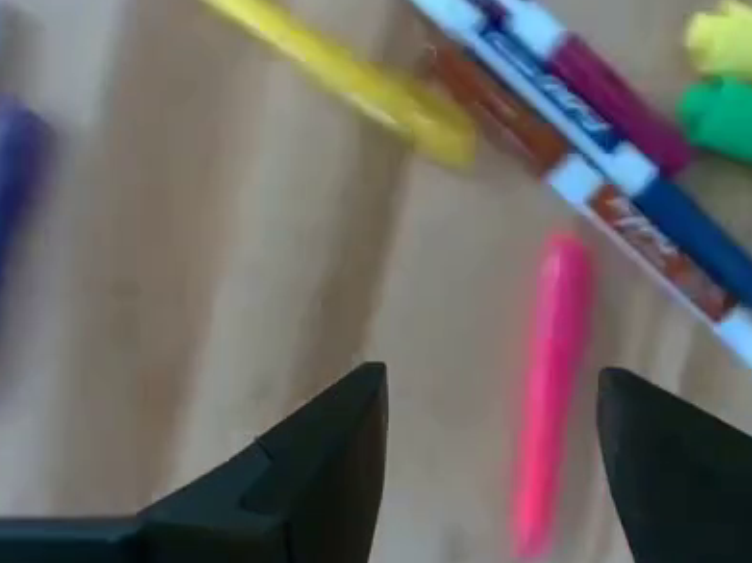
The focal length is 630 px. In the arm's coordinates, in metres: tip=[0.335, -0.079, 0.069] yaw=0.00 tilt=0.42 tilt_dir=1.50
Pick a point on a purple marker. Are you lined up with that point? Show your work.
Purple marker: at (14, 133)
Going straight down, the gripper lands at: (479, 375)
Offset right in the picture ≈ -0.123 m
Offset up in the picture ≈ 0.064 m
Picture right, in the arm's axes = (cos(yaw), sin(yaw)) = (cos(0.00), sin(0.00)) = (1.000, 0.000)
Picture up, in the arm's axes = (-sin(yaw), cos(yaw)) = (0.000, 1.000)
Move = offset right · picture right + offset up · picture up = -0.123 · (1.000, 0.000) + 0.064 · (0.000, 1.000) = (-0.123, 0.064) m
New position = tip + move = (0.335, -0.079) + (-0.123, 0.064) = (0.212, -0.015) m
Distance to move = √((-0.123)² + 0.064²) = 0.139 m
Lined up (within 0.02 m)? 0.139 ≥ 0.02, so no
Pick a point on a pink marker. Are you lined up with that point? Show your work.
Pink marker: at (562, 310)
Going straight down, the gripper lands at: (479, 375)
Offset right in the picture ≈ 0.022 m
Offset up in the picture ≈ 0.017 m
Picture right, in the arm's axes = (cos(yaw), sin(yaw)) = (cos(0.00), sin(0.00)) = (1.000, 0.000)
Picture up, in the arm's axes = (-sin(yaw), cos(yaw)) = (0.000, 1.000)
Move = offset right · picture right + offset up · picture up = 0.022 · (1.000, 0.000) + 0.017 · (0.000, 1.000) = (0.022, 0.017) m
New position = tip + move = (0.335, -0.079) + (0.022, 0.017) = (0.357, -0.062) m
Distance to move = √(0.022² + 0.017²) = 0.028 m
Lined up (within 0.02 m)? 0.028 ≥ 0.02, so no
